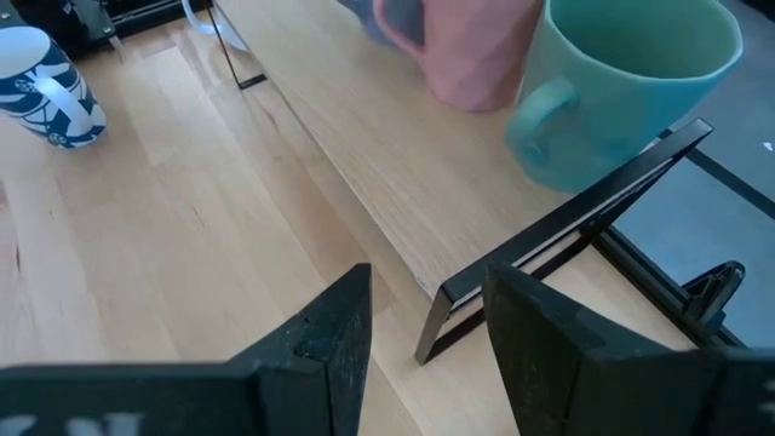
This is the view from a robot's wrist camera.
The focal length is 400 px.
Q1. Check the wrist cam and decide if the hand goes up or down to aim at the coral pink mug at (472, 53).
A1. up

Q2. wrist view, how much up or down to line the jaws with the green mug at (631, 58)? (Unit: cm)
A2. 6.2 up

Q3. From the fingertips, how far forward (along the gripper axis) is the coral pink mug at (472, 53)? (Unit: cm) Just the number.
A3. 16.5

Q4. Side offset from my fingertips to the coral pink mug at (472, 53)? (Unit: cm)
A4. 4.2 right

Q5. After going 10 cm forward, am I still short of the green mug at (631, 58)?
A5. Yes.

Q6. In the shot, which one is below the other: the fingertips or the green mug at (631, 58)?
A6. The fingertips.

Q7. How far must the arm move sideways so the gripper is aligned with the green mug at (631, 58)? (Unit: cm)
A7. 12.6 right

